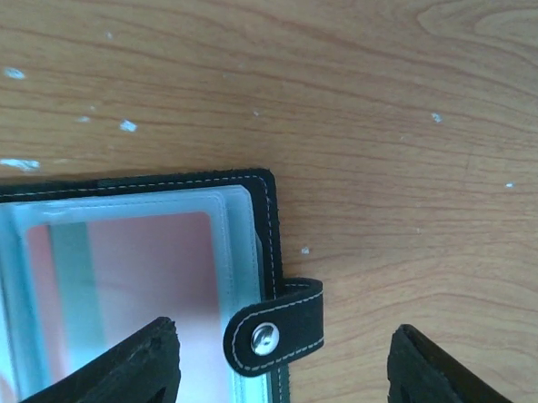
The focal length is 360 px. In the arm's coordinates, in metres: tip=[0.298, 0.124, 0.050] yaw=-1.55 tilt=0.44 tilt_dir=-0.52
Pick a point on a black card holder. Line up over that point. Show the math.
Black card holder: pixel (278, 330)
Spot straight below the gripper: (279, 319)
Gap right in the image ≈ 0.000 m
Gap up in the image ≈ -0.003 m
Image right, in the arm's axes = (cos(yaw), sin(yaw)) = (cos(-1.55), sin(-1.55)) = (0.021, -1.000)
Image up, in the arm's axes = (-sin(yaw), cos(yaw)) = (1.000, 0.021)
Move = gap right × image right + gap up × image up = 0.000 × (0.021, -1.000) + (-0.003) × (1.000, 0.021) = (-0.003, 0.000) m
Goal = tip + move = (0.298, 0.124) + (-0.003, 0.000) = (0.295, 0.124) m
Distance to move = √((-0.003)² + 0.000²) = 0.003 m
Lined up before the move (within 0.02 m)? 0.003 < 0.02, so yes
